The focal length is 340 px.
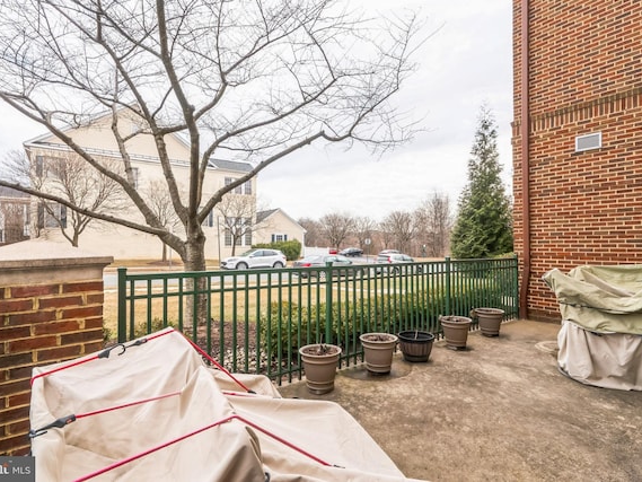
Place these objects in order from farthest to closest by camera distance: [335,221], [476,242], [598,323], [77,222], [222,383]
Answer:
[335,221] → [77,222] → [476,242] → [598,323] → [222,383]

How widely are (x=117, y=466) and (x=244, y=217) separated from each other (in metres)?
26.1

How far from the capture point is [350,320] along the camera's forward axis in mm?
4922

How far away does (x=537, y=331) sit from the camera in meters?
6.12

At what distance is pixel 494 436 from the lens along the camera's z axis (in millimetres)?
2841

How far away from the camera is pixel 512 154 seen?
7.34 metres

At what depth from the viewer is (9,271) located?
6.36 feet

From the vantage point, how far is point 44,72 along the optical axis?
5112 mm

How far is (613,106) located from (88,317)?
8.00m

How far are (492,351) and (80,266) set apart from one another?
205 inches

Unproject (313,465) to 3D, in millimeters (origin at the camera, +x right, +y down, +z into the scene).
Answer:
(-26, 738, 1114)

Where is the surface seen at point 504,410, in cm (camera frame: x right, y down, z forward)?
(177, 163, 328)

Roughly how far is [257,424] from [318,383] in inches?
97.6

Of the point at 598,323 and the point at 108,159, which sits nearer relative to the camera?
the point at 598,323

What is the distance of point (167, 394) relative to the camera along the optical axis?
147 centimetres

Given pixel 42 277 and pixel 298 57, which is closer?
pixel 42 277

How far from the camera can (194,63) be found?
537 cm

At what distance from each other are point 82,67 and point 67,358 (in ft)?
17.3

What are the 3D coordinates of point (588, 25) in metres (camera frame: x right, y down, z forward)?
(4.81, -3.88, 6.14)

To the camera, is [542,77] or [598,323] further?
[542,77]

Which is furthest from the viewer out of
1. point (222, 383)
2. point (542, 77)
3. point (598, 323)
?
point (542, 77)

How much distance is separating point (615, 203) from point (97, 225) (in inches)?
974

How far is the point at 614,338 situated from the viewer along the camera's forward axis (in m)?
3.77
